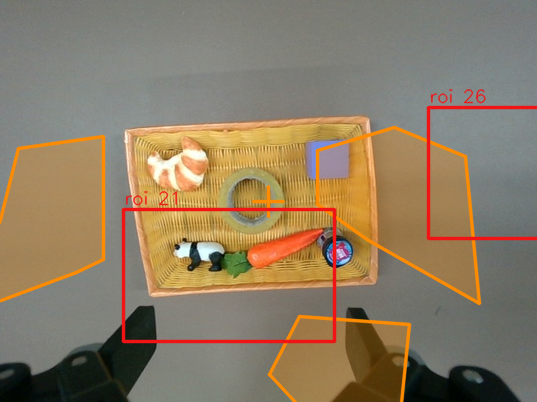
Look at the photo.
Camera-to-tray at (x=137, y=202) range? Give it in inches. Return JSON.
{"result_in": 21.1}

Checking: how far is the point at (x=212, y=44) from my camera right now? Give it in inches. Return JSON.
{"result_in": 22.0}

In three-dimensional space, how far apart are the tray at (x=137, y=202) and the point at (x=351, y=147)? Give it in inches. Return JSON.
{"result_in": 14.6}

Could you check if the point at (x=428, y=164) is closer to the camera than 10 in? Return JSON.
{"result": false}

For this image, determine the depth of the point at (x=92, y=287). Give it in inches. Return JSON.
{"result_in": 24.4}

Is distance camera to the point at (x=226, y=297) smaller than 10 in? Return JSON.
{"result": false}

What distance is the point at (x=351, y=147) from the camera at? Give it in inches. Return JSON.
{"result_in": 21.9}

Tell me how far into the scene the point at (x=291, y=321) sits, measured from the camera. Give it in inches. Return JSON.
{"result_in": 25.0}

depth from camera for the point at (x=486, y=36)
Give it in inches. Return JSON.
{"result_in": 22.2}

